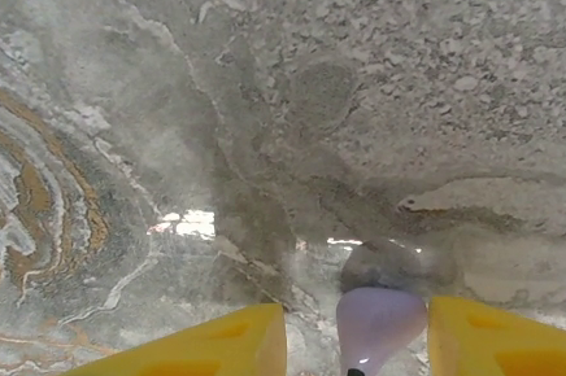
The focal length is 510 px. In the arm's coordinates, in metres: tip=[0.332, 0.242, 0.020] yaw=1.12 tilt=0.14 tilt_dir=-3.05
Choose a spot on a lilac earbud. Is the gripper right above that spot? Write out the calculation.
Lilac earbud: pixel (373, 328)
Going straight down, the gripper lands at: (356, 323)
Gap right in the picture ≈ 0.004 m
Gap up in the picture ≈ 0.002 m
Picture right, in the arm's axes = (cos(yaw), sin(yaw)) = (cos(1.12), sin(1.12)) = (0.436, 0.900)
Picture up, in the arm's axes = (-sin(yaw), cos(yaw)) = (-0.900, 0.436)
Move = gap right · picture right + gap up · picture up = 0.004 · (0.436, 0.900) + 0.002 · (-0.900, 0.436) = (0.000, 0.004) m
New position = tip + move = (0.332, 0.242) + (0.000, 0.004) = (0.332, 0.246) m
Length of the move = √(0.000² + 0.004²) = 0.004 m
Lined up (within 0.02 m)? 0.004 < 0.02, so yes
